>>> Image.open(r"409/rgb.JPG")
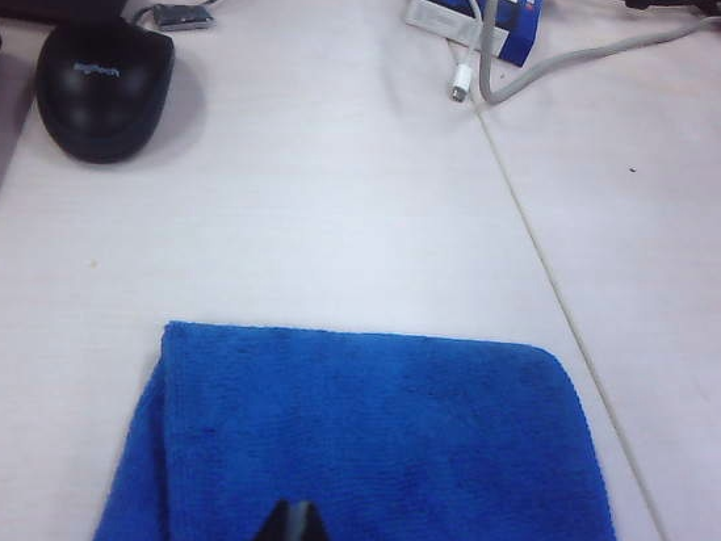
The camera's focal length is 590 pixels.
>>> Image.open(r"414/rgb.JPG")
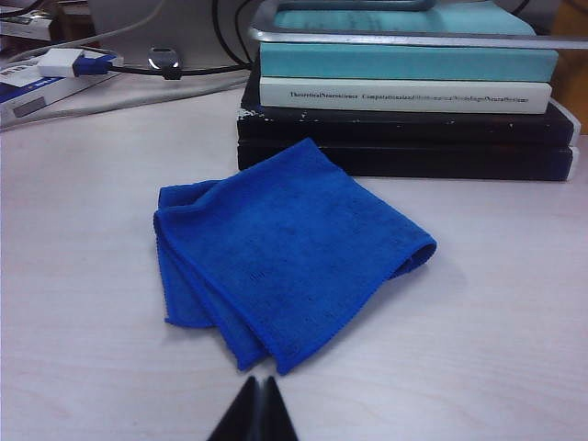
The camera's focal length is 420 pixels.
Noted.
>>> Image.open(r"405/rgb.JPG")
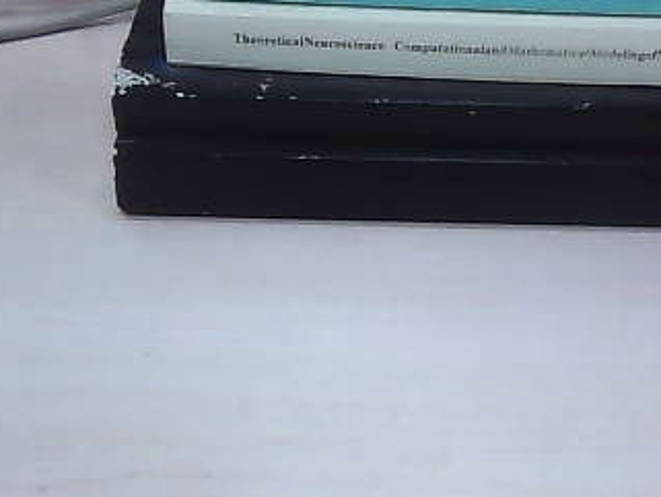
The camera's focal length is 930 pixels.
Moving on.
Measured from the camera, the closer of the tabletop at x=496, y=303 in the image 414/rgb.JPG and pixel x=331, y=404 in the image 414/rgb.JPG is pixel x=331, y=404 in the image 414/rgb.JPG.
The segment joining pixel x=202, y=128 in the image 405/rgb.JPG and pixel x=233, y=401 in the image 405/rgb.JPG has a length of 12 centimetres.
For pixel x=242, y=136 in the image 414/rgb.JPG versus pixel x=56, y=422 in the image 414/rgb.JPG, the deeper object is pixel x=242, y=136 in the image 414/rgb.JPG.
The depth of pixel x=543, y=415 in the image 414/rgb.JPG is 21 centimetres.
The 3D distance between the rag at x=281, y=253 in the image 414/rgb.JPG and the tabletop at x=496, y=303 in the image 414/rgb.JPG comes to 14 centimetres.
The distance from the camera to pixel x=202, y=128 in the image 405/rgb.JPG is 37 centimetres.
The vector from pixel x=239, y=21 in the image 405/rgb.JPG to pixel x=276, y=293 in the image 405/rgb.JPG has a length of 11 centimetres.
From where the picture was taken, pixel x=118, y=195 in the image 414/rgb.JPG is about 35 centimetres away.
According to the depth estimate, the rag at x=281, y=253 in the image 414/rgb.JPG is 28 centimetres from the camera.
